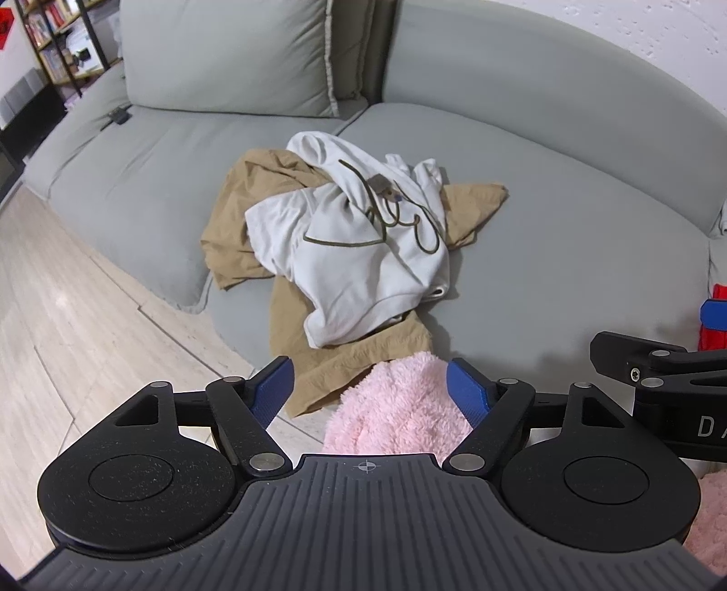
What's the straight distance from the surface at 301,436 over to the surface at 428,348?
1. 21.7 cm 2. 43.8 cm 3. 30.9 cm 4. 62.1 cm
2. 43.8 cm

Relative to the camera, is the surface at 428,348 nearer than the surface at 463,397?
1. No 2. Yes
1. No

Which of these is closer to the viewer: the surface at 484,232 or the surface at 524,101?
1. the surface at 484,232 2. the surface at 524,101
1. the surface at 484,232

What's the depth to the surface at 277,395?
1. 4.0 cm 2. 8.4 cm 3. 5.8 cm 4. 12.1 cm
4. 12.1 cm

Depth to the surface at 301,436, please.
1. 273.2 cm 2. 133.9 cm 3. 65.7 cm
3. 65.7 cm

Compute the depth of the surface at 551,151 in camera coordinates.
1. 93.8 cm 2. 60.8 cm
2. 60.8 cm

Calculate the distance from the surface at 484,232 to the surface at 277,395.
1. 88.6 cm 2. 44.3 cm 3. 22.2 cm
2. 44.3 cm

